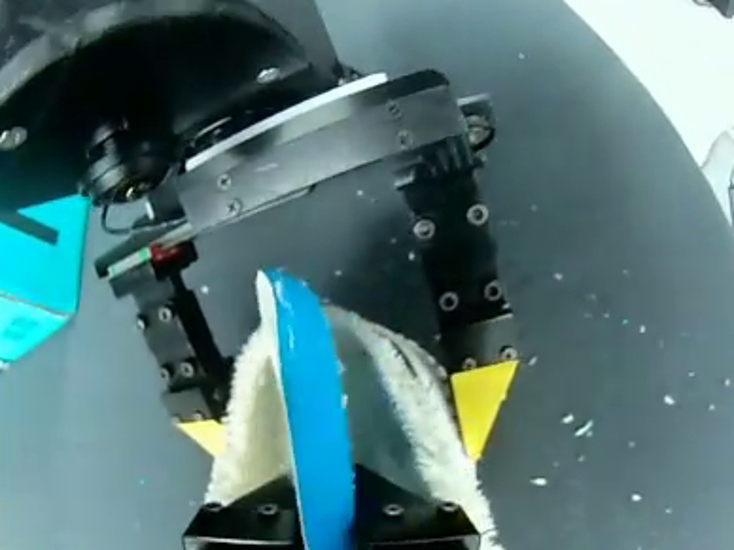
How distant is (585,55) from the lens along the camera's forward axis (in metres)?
0.172

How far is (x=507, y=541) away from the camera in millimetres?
114

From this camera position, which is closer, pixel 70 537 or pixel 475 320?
pixel 475 320

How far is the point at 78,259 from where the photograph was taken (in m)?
0.250

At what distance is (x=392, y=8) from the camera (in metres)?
0.229

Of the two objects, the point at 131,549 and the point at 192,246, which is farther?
the point at 131,549

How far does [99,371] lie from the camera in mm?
208

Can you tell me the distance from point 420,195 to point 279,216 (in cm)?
11.2

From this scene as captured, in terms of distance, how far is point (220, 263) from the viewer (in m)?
0.197

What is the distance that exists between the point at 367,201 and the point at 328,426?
11.6cm

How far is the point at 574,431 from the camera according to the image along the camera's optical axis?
0.398 feet

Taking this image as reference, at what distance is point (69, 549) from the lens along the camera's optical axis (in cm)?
17.4

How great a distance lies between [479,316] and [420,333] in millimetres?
52

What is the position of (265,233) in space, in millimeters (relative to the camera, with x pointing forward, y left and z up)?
(193, 50, 21)

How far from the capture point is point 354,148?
0.089 m

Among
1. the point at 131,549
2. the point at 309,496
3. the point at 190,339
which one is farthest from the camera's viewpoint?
the point at 131,549

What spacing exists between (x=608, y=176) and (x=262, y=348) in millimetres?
156

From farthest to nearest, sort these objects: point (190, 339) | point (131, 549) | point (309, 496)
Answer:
1. point (131, 549)
2. point (190, 339)
3. point (309, 496)

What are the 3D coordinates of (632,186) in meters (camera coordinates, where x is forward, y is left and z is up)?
(0.143, -0.115, 0.043)

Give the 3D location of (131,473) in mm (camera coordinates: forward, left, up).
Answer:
(175, 132, -108)

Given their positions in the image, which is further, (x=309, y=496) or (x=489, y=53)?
(x=489, y=53)

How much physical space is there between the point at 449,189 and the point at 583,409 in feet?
0.304
